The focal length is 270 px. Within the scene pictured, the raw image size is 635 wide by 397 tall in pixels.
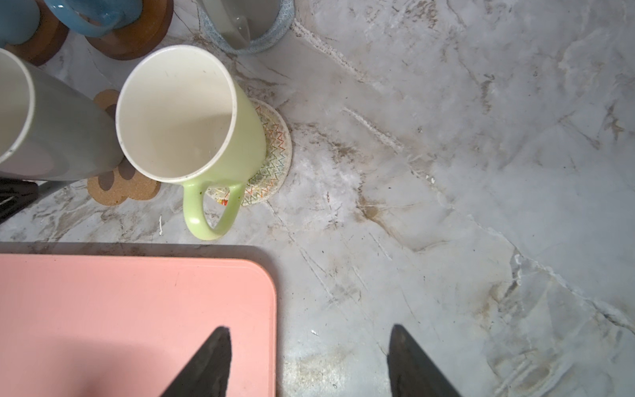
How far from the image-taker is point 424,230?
0.821ft

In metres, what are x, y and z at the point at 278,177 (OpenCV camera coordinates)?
(-0.039, -0.019, 0.259)

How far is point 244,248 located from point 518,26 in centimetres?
32.9

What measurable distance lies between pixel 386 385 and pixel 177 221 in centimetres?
24.6

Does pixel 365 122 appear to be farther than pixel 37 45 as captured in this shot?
No

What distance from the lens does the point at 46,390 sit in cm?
27.4

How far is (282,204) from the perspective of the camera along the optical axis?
0.26m

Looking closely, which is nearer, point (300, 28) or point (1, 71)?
point (1, 71)

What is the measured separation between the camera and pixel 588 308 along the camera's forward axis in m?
0.23

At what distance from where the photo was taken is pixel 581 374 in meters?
0.23

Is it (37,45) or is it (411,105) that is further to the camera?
(37,45)

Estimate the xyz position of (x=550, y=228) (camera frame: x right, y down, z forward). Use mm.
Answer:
(202, 24, 240)

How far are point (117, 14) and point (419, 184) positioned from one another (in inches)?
13.36

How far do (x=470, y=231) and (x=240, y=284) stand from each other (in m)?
0.22

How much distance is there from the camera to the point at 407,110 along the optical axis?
0.846 feet

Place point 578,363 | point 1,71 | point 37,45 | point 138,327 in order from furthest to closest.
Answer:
point 37,45, point 138,327, point 578,363, point 1,71

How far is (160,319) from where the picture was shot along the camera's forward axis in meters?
0.27

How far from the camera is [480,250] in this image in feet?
0.80

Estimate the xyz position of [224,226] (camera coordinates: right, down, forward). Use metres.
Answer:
(-0.070, 0.019, 0.198)

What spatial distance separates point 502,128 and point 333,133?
0.15 metres

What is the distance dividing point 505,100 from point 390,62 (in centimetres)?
11.0

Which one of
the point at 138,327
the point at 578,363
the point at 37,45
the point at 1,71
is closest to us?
the point at 1,71

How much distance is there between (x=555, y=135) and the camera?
24.4cm
